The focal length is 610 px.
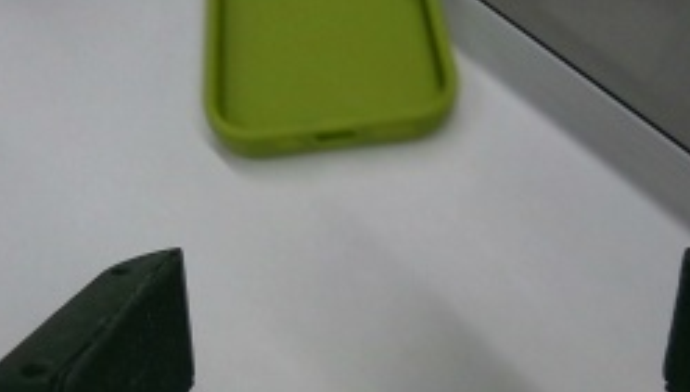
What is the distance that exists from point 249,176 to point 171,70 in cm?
5.3

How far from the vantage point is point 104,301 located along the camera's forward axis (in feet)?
0.261

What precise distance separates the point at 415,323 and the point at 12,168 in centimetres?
13.6

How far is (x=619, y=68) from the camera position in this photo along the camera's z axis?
0.179m

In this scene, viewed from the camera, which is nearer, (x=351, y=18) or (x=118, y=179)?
(x=118, y=179)

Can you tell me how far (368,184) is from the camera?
0.596ft

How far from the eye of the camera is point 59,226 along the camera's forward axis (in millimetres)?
184

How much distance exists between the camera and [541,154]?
7.15 inches

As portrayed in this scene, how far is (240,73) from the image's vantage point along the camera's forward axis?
206mm

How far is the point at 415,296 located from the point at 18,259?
11.6 cm

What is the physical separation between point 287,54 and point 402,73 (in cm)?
3.9

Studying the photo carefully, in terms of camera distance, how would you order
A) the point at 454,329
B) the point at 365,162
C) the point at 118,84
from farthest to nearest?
1. the point at 118,84
2. the point at 365,162
3. the point at 454,329

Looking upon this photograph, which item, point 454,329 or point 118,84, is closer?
point 454,329

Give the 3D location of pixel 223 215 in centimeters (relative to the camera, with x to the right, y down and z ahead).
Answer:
(-3.5, 0.6, 18.1)

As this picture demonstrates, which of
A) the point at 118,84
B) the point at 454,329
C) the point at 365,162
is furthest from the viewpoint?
the point at 118,84

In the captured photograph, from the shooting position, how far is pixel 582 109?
188mm

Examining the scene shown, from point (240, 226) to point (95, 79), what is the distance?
0.261 feet

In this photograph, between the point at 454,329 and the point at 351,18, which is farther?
the point at 351,18

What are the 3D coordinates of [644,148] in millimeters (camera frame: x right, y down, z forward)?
(90, -14, 179)

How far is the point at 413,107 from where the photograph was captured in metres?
0.188

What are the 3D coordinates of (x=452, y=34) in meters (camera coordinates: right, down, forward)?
(0.037, -0.055, 0.209)

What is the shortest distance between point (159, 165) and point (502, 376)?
0.392 ft

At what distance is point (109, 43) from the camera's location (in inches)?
8.67
